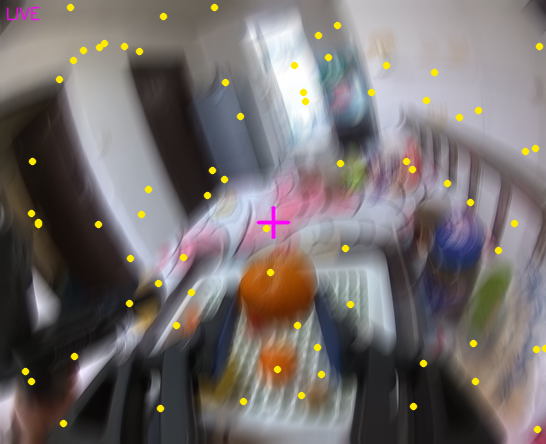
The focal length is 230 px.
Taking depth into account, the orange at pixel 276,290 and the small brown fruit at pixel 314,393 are 15.6 cm apart.
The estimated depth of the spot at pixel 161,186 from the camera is 185.4 cm.
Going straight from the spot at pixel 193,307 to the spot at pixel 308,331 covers 20.2 cm.
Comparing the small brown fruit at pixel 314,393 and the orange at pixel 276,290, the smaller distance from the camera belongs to the orange.
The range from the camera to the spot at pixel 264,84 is 259.6 cm.
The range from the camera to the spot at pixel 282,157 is 306.8 cm.
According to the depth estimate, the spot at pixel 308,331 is 26.6 cm from the camera.
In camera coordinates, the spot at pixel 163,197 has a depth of 185.4 cm.
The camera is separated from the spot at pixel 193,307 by 35.3 cm.
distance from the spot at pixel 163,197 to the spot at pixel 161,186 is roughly 11.0 cm
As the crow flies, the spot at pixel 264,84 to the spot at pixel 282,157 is 104.4 cm.
